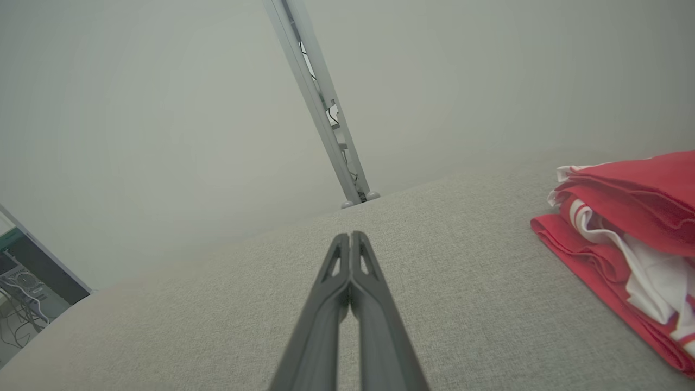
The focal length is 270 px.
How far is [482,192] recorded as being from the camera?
0.328 meters

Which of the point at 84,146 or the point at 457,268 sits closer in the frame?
the point at 457,268

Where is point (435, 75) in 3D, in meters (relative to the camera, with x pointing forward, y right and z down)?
(0.601, 0.201, -0.325)

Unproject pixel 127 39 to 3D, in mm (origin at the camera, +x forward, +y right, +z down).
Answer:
(579, -494, -405)

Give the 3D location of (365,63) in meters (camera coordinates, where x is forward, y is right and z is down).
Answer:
(0.600, 0.043, -0.349)

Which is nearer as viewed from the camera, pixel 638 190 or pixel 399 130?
pixel 638 190

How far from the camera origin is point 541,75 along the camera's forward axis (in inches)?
23.14

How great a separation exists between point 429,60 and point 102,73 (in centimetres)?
76.1

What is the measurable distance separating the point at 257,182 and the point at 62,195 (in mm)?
581

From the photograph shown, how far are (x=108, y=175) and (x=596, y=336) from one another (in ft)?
3.294

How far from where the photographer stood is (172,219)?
782 millimetres

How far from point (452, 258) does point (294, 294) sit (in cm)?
17.4

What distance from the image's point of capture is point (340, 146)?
692mm

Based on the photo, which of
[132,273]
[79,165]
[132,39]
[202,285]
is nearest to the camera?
[202,285]

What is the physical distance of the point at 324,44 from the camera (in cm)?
58.7

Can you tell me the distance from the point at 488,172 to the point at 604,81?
1.699 ft

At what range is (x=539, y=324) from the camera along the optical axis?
0.176 m

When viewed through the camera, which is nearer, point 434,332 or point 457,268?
point 434,332

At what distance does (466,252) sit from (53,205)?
110.9 cm

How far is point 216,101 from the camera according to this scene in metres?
0.640

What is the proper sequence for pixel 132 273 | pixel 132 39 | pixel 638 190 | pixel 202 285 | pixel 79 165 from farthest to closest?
pixel 132 273
pixel 79 165
pixel 132 39
pixel 202 285
pixel 638 190

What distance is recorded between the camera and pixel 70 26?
560mm

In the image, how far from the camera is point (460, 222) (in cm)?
29.6
